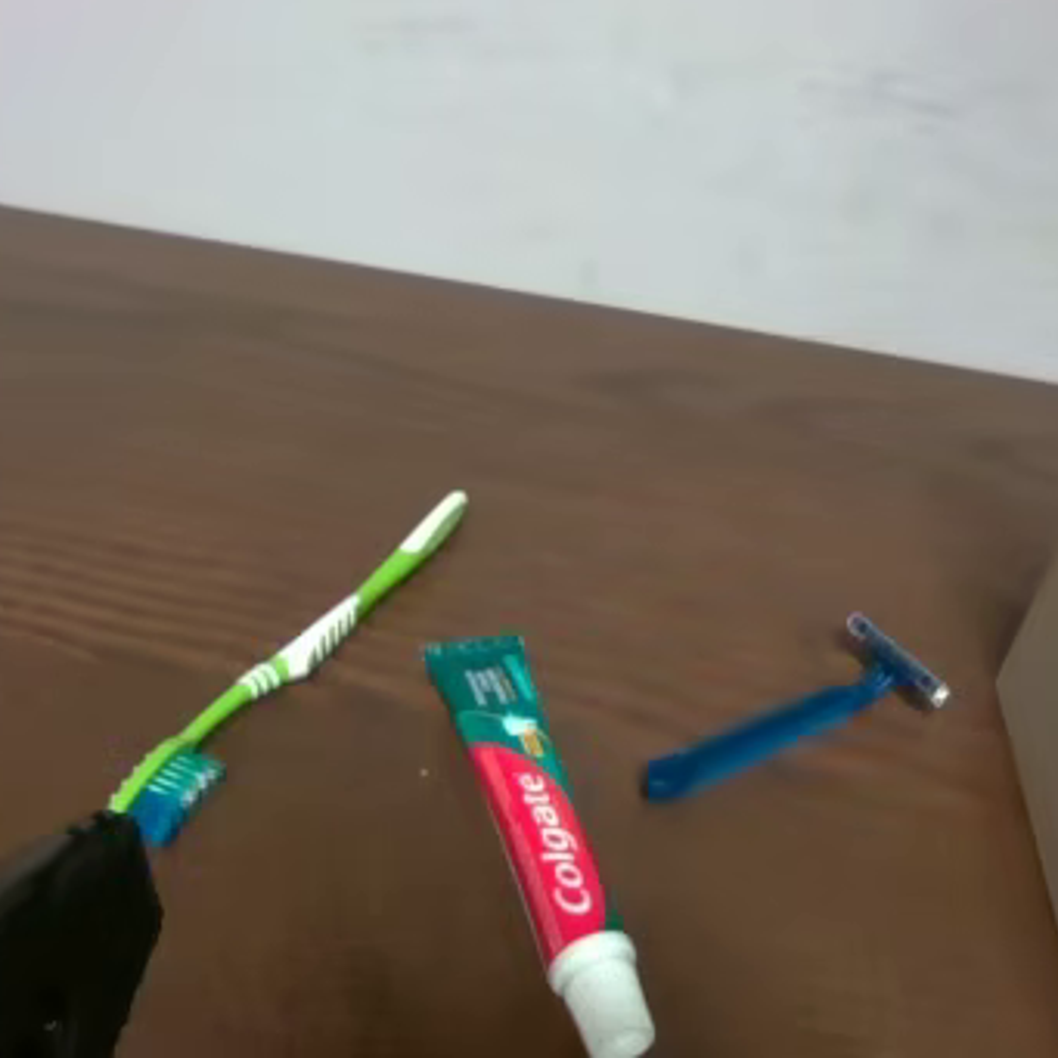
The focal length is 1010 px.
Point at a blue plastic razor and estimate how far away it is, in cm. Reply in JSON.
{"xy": [767, 733], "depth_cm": 32.6}
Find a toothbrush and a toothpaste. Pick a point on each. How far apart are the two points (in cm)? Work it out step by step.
Toothbrush: pixel (175, 777), depth ≈ 27.7 cm
Toothpaste: pixel (479, 668), depth ≈ 32.4 cm
Offset in the image plane ≈ 8.2 cm
Depth offset = 32.4 - 27.7 = 4.7 cm
Distance = √(offset in the image plane² + depth offset²) = √(8.2² + 4.7²) = 9.5 cm
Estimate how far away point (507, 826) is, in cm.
27.1
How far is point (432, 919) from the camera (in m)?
0.26
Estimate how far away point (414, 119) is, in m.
0.56
